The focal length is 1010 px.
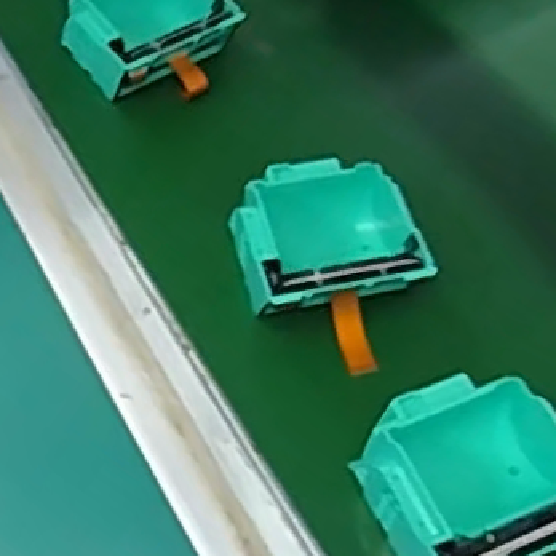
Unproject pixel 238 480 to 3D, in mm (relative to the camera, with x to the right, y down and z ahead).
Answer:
(-16, 80, 402)

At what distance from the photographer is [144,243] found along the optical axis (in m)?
0.488

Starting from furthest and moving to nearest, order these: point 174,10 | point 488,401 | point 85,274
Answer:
point 174,10 → point 85,274 → point 488,401

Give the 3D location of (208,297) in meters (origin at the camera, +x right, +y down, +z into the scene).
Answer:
(-0.032, 0.009, 0.467)

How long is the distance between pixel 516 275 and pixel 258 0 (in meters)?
0.231

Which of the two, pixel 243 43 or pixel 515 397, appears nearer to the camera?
pixel 515 397

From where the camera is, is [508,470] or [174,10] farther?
[174,10]

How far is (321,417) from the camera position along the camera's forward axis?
0.435 meters

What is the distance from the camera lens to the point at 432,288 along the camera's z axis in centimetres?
45.9

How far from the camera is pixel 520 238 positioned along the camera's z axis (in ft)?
1.585

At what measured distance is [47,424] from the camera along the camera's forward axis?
415 millimetres

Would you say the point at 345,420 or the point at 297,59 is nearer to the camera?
the point at 345,420

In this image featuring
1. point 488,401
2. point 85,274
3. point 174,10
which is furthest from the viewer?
point 174,10

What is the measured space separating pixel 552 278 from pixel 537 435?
0.088 meters

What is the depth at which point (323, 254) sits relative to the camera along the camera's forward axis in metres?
0.450

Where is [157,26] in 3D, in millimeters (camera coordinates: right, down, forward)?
(-64, -133, 524)

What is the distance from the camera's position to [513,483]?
0.410 m

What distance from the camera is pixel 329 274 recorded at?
43.0 cm

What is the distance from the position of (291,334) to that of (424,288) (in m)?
0.063

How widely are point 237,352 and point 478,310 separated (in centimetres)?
10.9

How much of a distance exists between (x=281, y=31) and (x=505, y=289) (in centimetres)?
20.6

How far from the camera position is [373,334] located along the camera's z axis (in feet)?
1.478

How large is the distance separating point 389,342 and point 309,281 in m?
0.050
